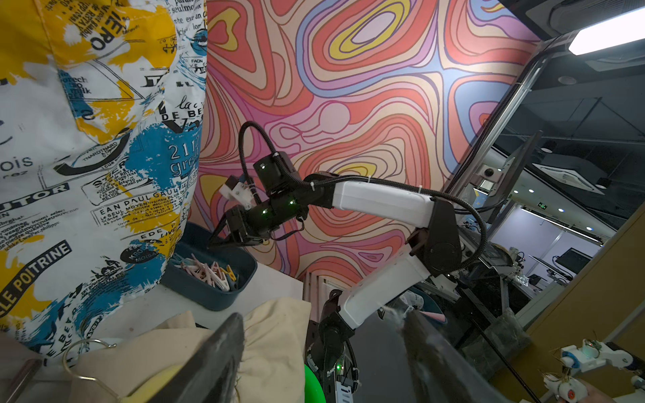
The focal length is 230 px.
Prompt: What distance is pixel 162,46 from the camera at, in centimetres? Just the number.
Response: 24.1

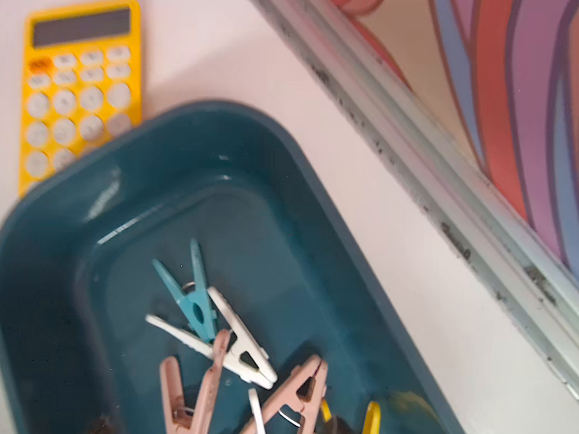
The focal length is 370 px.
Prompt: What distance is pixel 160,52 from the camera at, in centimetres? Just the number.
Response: 25.7

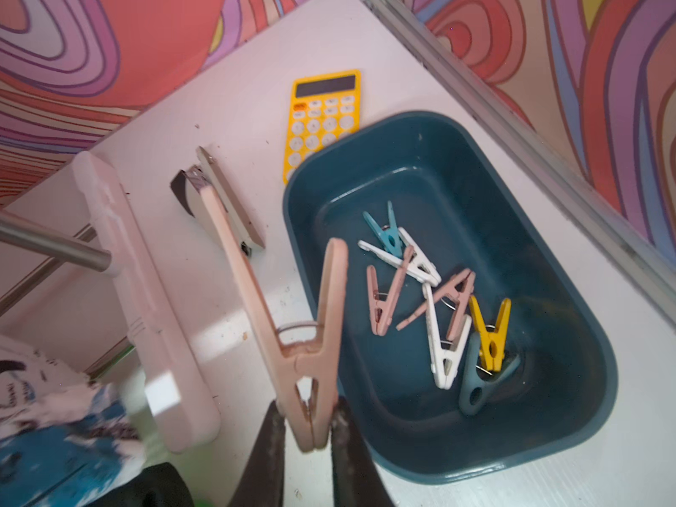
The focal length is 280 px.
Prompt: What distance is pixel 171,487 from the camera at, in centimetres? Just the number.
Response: 18.0

